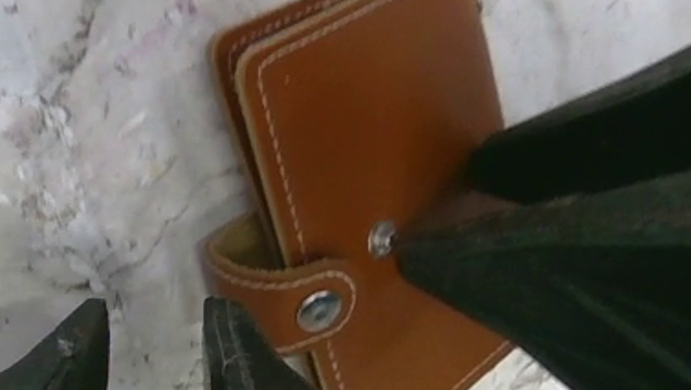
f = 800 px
[INFO] the spot at (43, 303) distance from viewpoint: 15cm
[INFO] lens-to-spot at (644, 90) distance: 17cm
[INFO] farther one between the spot at (206, 271) and the spot at (32, 44): the spot at (206, 271)
